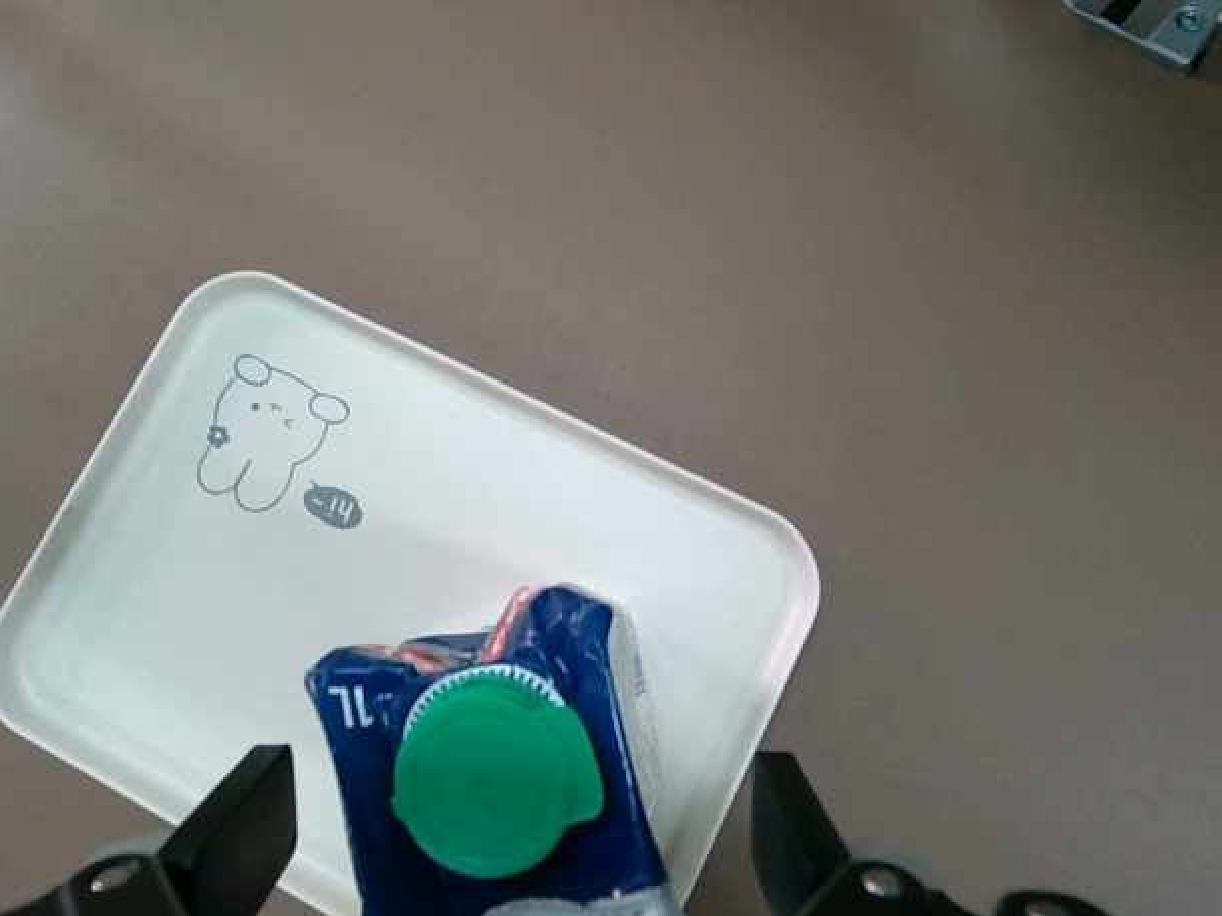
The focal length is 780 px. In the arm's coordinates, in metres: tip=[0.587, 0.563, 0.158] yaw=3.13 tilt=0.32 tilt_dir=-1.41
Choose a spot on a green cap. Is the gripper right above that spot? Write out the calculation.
Green cap: pixel (494, 766)
Going straight down, the gripper lands at: (531, 769)
Error right in the image ~ -0.001 m
Error up in the image ~ 0.007 m
Image right, in the arm's axes = (cos(yaw), sin(yaw)) = (cos(3.13), sin(3.13)) = (-1.000, 0.012)
Image up, in the arm's axes = (-sin(yaw), cos(yaw)) = (-0.012, -1.000)
Move = error right * image right + error up * image up = -0.001 * (-1.000, 0.012) + 0.007 * (-0.012, -1.000) = (0.001, -0.007) m
Target = tip + move = (0.587, 0.563) + (0.001, -0.007) = (0.588, 0.556) m
Length of the move = sqrt(0.001**2 + (-0.007)**2) = 0.007 m
Lined up (within 0.02 m)? 0.007 < 0.02, so yes
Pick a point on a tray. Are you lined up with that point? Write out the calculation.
Tray: pixel (307, 484)
Going straight down, the gripper lands at: (531, 769)
Error right in the image ~ -0.118 m
Error up in the image ~ 0.098 m
Image right, in the arm's axes = (cos(yaw), sin(yaw)) = (cos(3.13), sin(3.13)) = (-1.000, 0.012)
Image up, in the arm's axes = (-sin(yaw), cos(yaw)) = (-0.012, -1.000)
Move = error right * image right + error up * image up = -0.118 * (-1.000, 0.012) + 0.098 * (-0.012, -1.000) = (0.117, -0.099) m
Target = tip + move = (0.587, 0.563) + (0.117, -0.099) = (0.704, 0.464) m
Length of the move = sqrt(0.117**2 + (-0.099)**2) = 0.153 m
Lined up (within 0.02 m)? 0.153 >= 0.02, so no
